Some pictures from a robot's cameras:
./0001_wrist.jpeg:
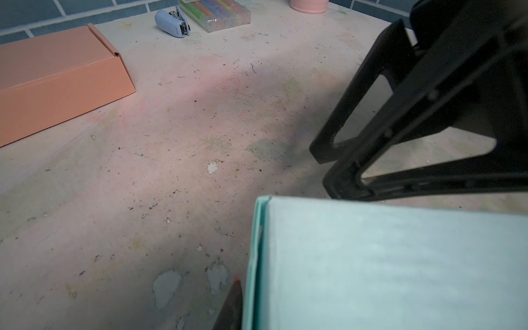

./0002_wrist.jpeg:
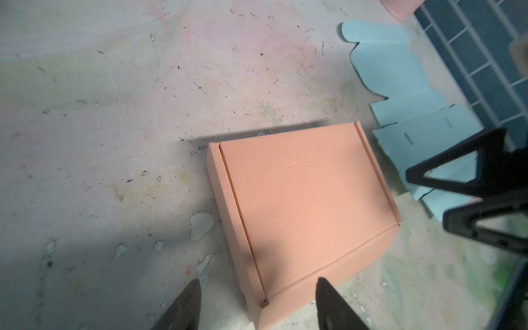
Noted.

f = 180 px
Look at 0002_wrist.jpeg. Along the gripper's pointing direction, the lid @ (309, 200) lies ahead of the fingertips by 0.059 meters.
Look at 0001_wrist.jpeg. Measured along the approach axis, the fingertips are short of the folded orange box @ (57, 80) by 0.156 meters.
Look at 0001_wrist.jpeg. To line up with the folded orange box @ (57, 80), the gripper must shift left.
